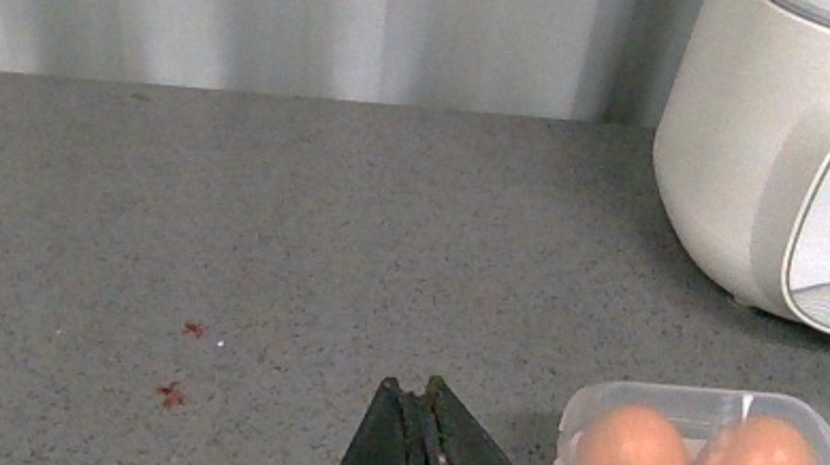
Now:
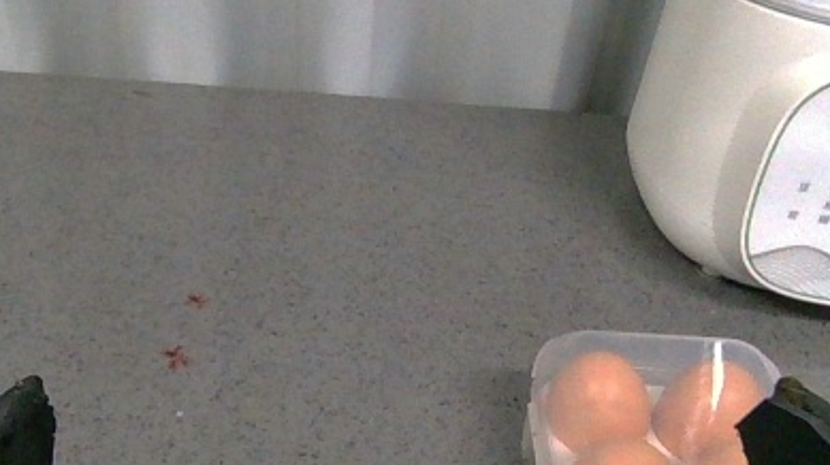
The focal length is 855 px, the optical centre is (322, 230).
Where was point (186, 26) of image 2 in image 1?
[188, 27]
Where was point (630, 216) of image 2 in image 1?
[656, 238]
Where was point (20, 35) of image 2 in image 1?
[14, 33]
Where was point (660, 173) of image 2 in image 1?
[692, 197]
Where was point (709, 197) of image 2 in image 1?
[747, 225]
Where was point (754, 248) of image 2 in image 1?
[795, 283]
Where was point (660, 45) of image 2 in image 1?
[693, 59]
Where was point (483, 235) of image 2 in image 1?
[500, 258]
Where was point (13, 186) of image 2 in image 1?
[2, 199]
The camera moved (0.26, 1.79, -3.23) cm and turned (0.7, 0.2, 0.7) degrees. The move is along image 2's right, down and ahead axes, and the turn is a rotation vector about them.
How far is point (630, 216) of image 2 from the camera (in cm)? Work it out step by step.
Match in image 1: (656, 238)
Lens distortion: small
Without the rotation = (656, 238) rotated by (-0.7, -0.2, -0.7) degrees = (653, 244)
Parallax in y = 244 - 216 = 28 px
Pixels from centre = 244 - 230 = 14 px
Depth = (focal length * move down - pixels from centre * move ahead) / parallax = (855 * 1.79 - 14 * (-3.23)) / 28 = (1530.45 - (-45.22)) / 28 = 1575.67 / 28 = 56.3 cm
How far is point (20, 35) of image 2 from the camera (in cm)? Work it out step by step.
Match in image 1: (14, 33)
Lens distortion: small
Without the rotation = (14, 33) rotated by (-0.7, -0.2, -0.7) degrees = (9, 48)
Parallax in y = 48 - 35 = 13 px
Pixels from centre = 48 - 230 = -182 px
Depth = (focal length * move down - pixels from centre * move ahead) / parallax = (855 * 1.79 - (-182) * (-3.23)) / 13 = (1530.45 - 587.86) / 13 = 942.59 / 13 = 72.5 cm
